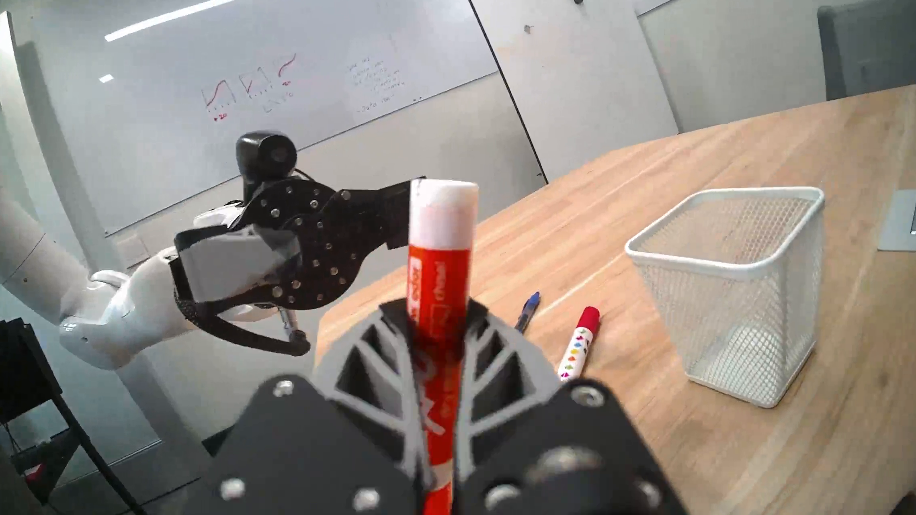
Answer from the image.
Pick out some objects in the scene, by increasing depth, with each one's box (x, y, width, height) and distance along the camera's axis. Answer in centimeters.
1. white mesh basket: [625, 187, 199, 220]; 17.5 cm
2. red and white marker: [557, 307, 43, 75]; 30.2 cm

